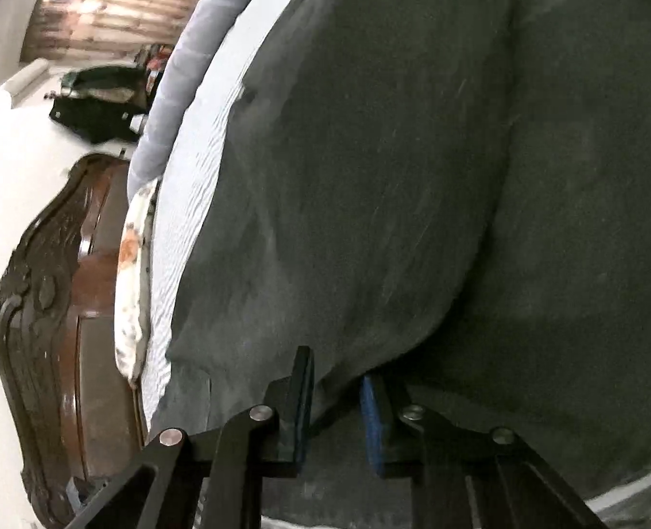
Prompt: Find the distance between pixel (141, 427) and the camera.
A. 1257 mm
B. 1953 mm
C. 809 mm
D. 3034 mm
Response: C. 809 mm

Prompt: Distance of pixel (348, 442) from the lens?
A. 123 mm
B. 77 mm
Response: A. 123 mm

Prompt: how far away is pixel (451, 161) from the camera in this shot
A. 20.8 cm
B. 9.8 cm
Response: B. 9.8 cm

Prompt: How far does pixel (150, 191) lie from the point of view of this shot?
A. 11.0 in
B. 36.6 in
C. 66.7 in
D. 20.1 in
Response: B. 36.6 in

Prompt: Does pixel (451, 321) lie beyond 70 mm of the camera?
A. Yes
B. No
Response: A. Yes

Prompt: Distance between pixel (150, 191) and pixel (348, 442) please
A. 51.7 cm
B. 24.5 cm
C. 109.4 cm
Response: C. 109.4 cm

